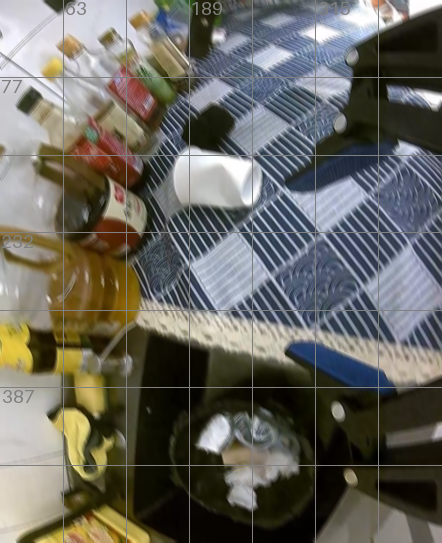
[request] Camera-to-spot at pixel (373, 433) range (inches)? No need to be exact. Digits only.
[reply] 2
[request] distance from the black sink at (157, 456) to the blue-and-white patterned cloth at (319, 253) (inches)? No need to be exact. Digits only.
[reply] 16
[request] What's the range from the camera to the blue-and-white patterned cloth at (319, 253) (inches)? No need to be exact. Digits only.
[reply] 10
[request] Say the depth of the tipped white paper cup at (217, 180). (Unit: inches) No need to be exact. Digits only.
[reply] 10
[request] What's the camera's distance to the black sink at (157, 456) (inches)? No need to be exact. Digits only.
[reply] 13
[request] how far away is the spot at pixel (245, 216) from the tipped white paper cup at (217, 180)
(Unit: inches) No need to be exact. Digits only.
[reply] 2
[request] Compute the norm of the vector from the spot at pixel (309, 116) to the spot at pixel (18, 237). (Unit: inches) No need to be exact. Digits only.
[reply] 15
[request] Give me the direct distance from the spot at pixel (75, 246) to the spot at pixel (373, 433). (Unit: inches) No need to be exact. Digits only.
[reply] 12
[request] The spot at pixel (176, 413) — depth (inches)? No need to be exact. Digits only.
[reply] 15
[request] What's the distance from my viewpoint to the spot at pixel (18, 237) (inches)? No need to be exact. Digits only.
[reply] 7
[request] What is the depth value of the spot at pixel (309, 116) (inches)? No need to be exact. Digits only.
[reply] 11
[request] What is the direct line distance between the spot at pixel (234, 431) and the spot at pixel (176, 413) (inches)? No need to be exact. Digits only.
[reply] 5
